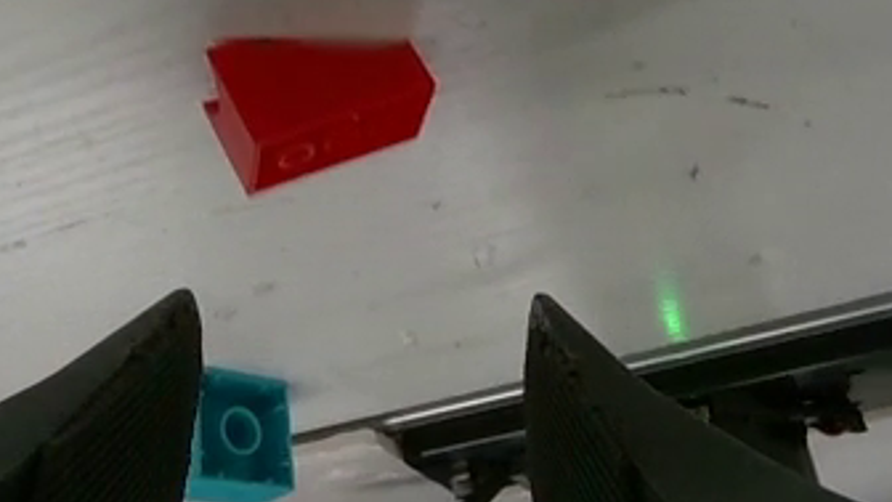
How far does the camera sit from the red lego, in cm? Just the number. 16.0
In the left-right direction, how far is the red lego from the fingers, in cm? left: 1.1
